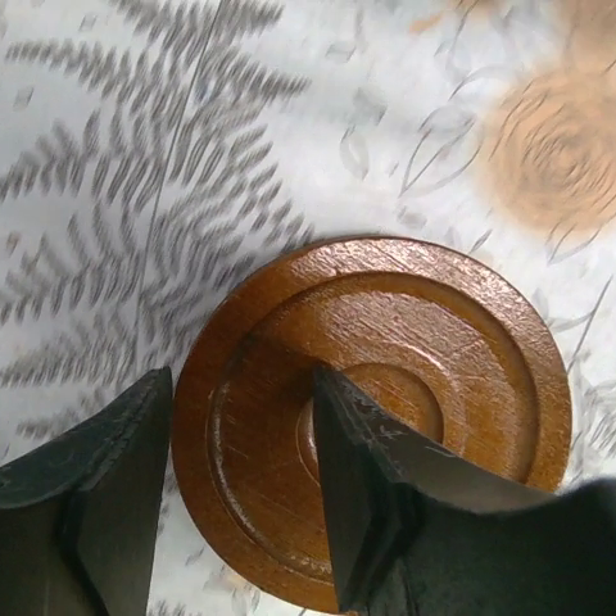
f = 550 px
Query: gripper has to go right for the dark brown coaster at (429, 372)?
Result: Yes
